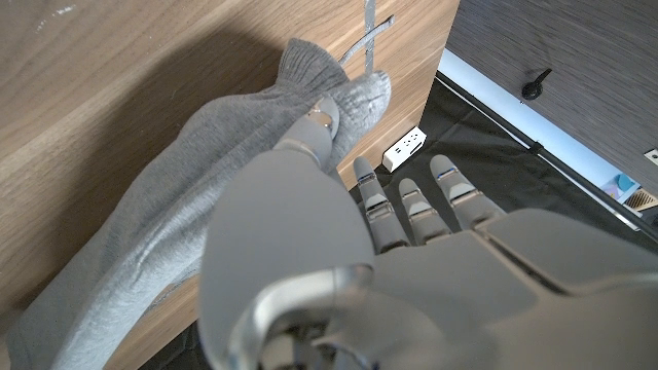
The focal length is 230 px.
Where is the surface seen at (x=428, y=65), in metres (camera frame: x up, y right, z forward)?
(0.270, 0.221, 0.512)

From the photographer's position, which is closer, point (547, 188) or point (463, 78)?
point (547, 188)

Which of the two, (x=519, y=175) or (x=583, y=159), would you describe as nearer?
(x=519, y=175)

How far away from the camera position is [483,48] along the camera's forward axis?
1.26 metres

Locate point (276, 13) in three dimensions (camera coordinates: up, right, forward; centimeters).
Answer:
(17.8, -5.7, 24.2)

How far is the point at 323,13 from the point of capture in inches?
10.80

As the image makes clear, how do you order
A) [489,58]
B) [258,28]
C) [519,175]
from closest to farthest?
[258,28] → [519,175] → [489,58]

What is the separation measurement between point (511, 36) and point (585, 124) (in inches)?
20.91

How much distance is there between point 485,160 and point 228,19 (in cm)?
75.4

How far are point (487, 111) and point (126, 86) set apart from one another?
0.89 metres

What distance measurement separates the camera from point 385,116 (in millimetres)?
554

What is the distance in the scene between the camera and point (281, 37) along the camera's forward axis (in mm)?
262

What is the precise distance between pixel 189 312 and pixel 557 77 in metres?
1.78

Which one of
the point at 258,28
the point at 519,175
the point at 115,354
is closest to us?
the point at 258,28

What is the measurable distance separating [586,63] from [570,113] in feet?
0.67

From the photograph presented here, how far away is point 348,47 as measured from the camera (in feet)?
1.09

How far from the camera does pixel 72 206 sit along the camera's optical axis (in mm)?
250

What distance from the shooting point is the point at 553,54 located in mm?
1077

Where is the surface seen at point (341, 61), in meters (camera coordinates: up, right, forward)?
(0.184, 0.018, 0.338)

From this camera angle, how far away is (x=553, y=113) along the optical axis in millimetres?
1160

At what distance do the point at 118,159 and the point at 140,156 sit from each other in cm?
1.9

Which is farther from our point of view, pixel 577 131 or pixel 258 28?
pixel 577 131

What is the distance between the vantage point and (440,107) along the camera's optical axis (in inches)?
30.60
